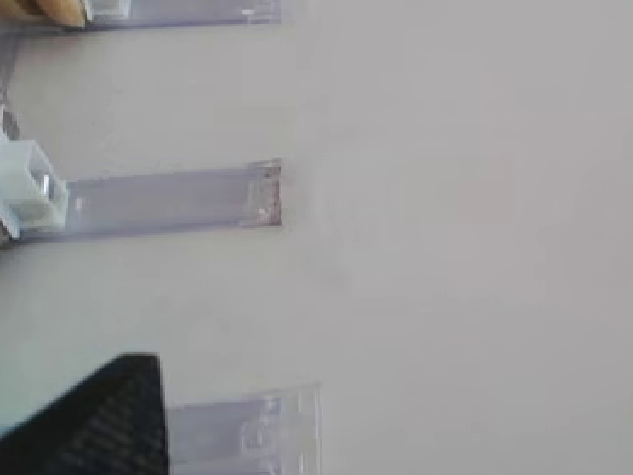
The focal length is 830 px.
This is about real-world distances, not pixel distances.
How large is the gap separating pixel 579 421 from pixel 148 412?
253 mm

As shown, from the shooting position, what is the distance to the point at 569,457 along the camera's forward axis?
32.0 cm

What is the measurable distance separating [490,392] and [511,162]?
0.129m

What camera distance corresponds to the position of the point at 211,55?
1.567ft

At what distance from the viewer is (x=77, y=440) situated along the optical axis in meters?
0.096

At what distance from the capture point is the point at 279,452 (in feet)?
1.092

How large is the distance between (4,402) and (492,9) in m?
0.333

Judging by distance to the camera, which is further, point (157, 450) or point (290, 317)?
point (290, 317)

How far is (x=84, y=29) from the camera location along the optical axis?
0.498 metres

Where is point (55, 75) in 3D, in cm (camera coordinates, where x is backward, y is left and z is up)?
(-47.6, 14.1, 8.8)

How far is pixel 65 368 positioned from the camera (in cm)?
36.5

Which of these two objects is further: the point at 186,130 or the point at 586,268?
the point at 186,130

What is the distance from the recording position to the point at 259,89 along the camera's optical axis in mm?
458

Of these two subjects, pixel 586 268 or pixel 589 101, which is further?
pixel 589 101

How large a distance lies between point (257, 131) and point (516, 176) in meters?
0.136

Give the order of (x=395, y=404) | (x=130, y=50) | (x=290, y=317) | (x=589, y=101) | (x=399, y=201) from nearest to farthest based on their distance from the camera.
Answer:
(x=395, y=404) → (x=290, y=317) → (x=399, y=201) → (x=589, y=101) → (x=130, y=50)

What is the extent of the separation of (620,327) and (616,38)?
194 mm

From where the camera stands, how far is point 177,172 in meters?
0.426

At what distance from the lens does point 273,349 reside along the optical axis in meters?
0.361

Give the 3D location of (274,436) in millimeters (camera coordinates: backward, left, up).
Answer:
(-337, 16, -80)

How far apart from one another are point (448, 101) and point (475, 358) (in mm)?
156

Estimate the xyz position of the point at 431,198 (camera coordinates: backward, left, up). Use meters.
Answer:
(-0.403, -0.056, 0.019)

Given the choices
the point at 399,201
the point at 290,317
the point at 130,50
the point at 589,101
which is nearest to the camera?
the point at 290,317
